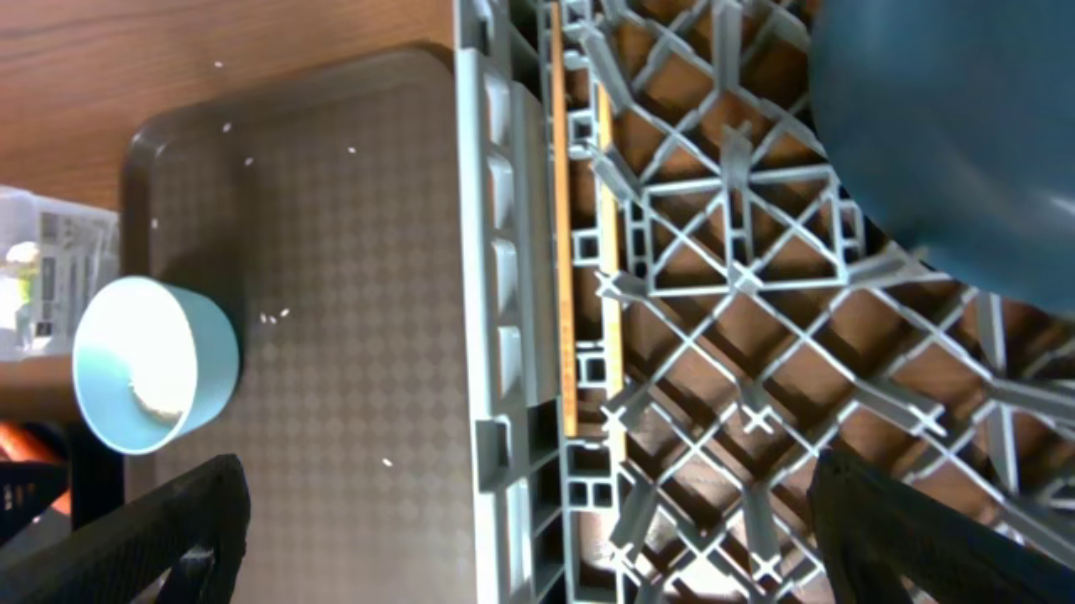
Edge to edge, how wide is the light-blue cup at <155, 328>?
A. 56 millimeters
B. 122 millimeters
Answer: B
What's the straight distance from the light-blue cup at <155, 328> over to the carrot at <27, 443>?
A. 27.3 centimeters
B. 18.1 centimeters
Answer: B
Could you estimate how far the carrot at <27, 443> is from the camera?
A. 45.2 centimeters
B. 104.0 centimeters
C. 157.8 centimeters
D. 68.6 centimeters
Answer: A
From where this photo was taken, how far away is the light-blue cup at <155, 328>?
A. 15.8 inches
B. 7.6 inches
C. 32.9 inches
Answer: A
